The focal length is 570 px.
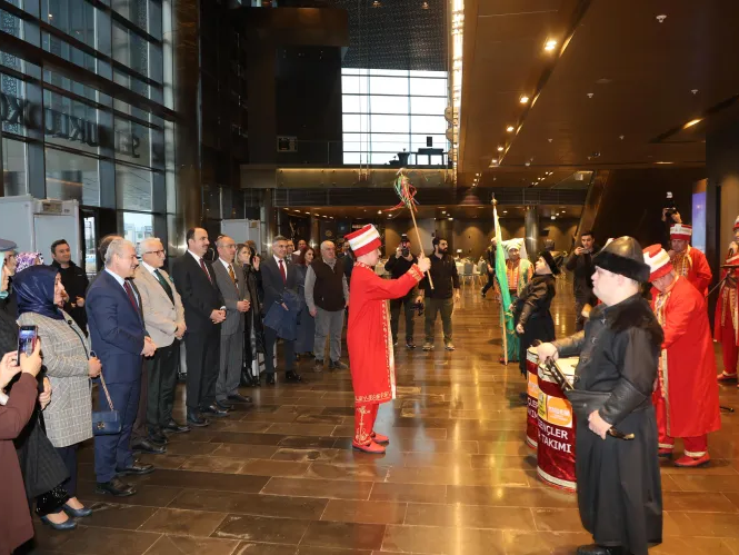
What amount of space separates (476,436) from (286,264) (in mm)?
3702

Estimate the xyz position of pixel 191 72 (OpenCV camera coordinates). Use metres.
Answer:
(-4.33, -4.97, 13.80)

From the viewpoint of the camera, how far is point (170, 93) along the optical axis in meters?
13.9

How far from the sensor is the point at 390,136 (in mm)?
26761

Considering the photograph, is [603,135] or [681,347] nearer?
[681,347]

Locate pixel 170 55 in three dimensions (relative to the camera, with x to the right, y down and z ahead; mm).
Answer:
(-4819, -5382, 13724)

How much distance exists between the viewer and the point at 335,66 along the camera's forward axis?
81.2 feet

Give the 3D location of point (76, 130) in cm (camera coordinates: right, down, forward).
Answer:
(-571, -285, 1099)

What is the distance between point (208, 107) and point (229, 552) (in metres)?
16.1

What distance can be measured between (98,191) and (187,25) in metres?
4.79

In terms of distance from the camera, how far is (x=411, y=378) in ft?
23.8

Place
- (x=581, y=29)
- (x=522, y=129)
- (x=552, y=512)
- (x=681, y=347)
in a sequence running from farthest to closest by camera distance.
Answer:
(x=522, y=129) → (x=581, y=29) → (x=681, y=347) → (x=552, y=512)

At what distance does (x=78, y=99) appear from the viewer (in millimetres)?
10917

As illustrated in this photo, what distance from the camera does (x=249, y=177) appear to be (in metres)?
20.6

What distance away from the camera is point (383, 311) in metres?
4.66

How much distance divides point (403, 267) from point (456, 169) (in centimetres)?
851

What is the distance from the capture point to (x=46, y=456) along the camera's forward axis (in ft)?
9.85

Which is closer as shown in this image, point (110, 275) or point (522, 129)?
point (110, 275)

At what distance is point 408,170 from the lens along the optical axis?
73.0 ft

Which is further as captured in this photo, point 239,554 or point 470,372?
point 470,372

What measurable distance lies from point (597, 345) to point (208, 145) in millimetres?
16368

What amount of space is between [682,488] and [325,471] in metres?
2.48

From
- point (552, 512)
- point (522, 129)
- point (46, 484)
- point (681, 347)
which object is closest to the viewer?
point (46, 484)
